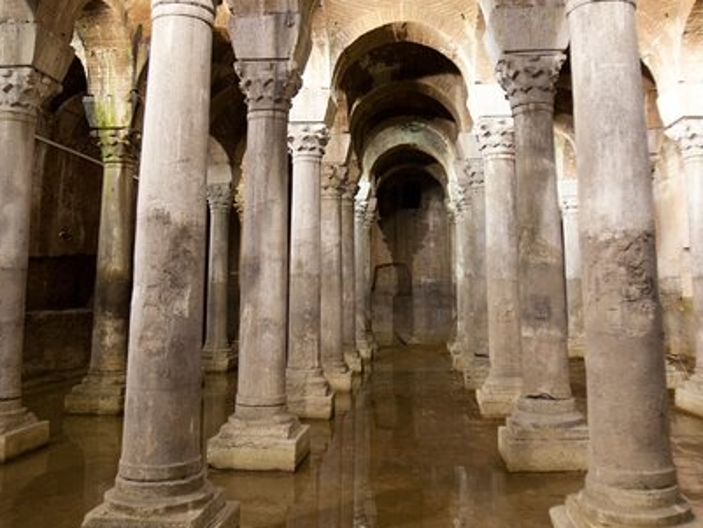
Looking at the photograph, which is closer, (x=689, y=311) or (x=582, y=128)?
(x=582, y=128)

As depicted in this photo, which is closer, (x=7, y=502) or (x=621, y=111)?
(x=621, y=111)

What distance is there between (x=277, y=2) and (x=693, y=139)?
687 cm

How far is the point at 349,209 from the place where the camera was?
1537 centimetres

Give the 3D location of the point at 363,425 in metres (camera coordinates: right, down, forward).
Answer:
(0.18, 2.16, 8.74)

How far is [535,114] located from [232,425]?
473cm

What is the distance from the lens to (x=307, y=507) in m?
5.40

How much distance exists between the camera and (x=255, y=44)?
7.40 meters

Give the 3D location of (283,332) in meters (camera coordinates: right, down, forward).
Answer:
(-0.74, 0.74, 7.08)

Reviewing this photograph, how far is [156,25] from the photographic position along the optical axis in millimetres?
4513

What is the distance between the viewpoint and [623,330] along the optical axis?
390cm

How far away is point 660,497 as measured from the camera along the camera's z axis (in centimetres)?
379

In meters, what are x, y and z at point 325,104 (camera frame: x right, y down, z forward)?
(-0.41, -2.58, 10.15)

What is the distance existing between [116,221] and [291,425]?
5534 millimetres

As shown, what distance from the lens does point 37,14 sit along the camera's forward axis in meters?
8.16

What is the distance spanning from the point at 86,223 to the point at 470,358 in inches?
357

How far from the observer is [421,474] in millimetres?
6316

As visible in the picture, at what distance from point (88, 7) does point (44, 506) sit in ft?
26.7

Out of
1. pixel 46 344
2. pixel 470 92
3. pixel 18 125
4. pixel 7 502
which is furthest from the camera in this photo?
pixel 46 344

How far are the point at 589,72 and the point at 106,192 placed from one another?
28.7 feet

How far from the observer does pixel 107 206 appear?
10.8 metres

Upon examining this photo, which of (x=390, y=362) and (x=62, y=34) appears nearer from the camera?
(x=62, y=34)

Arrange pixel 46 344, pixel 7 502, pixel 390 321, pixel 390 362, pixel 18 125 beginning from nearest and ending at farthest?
1. pixel 7 502
2. pixel 18 125
3. pixel 46 344
4. pixel 390 362
5. pixel 390 321
